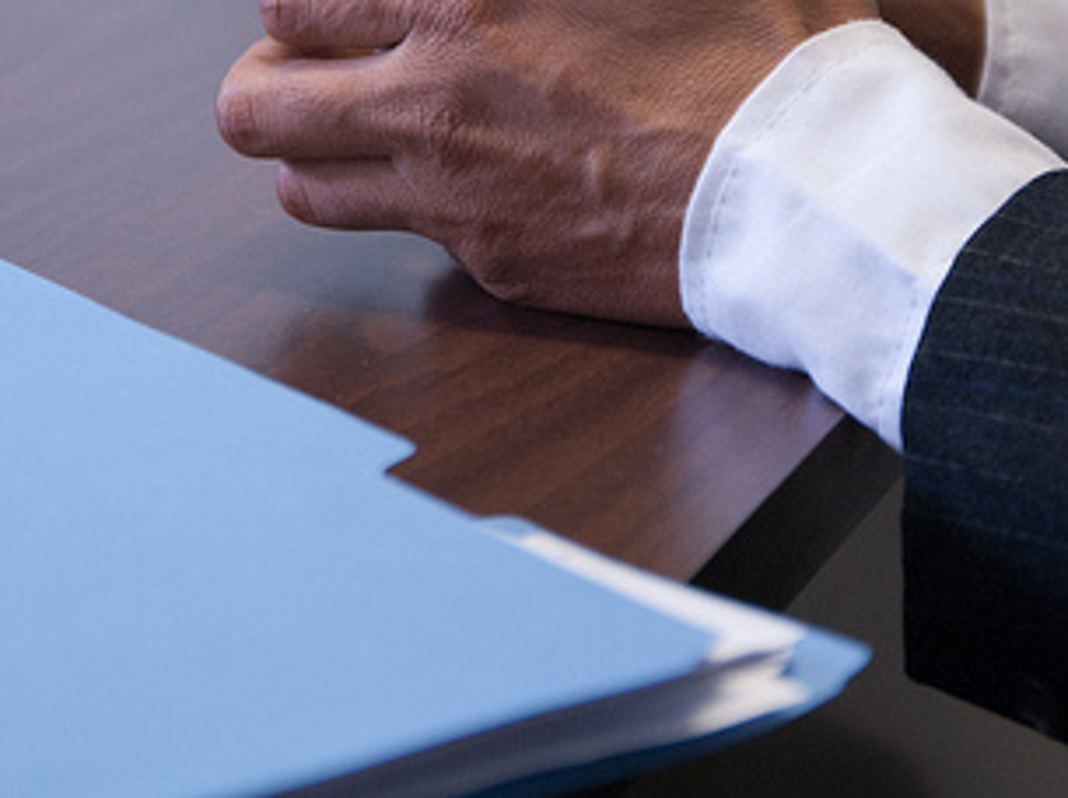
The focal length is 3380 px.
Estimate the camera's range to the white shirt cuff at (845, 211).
about 0.659 metres
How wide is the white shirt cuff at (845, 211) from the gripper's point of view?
about 0.067 metres
